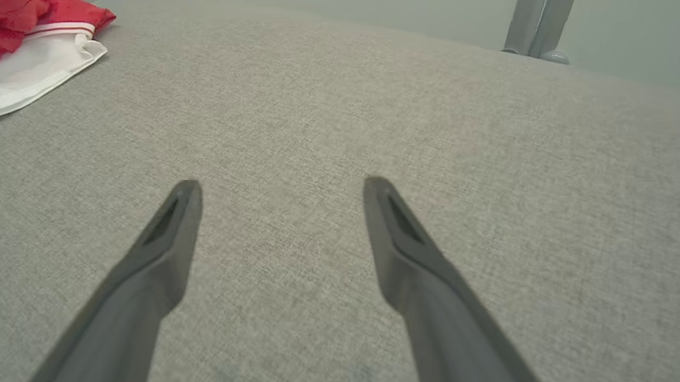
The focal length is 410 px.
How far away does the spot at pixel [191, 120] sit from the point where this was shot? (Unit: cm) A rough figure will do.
Depth: 26 cm.

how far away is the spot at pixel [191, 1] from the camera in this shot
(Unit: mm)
Looks like 457 mm.

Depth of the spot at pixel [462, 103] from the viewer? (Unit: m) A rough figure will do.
I'd say 0.28 m.

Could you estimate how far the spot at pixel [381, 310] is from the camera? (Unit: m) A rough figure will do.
Roughly 0.17 m from the viewpoint.

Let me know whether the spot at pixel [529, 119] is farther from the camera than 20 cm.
Yes.

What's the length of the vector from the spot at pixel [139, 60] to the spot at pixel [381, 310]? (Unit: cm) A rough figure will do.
About 29 cm apart.

